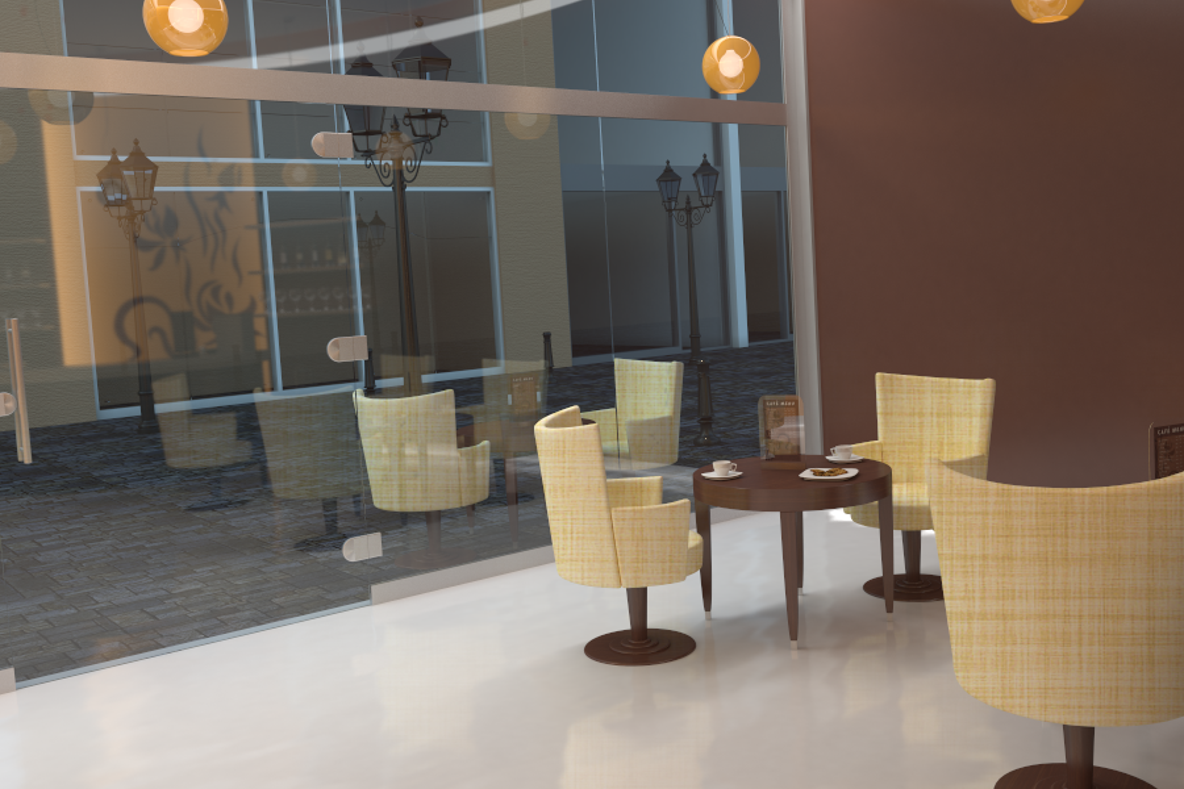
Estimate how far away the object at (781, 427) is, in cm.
521.1
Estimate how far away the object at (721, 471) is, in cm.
510.4
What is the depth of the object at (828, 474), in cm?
498.1
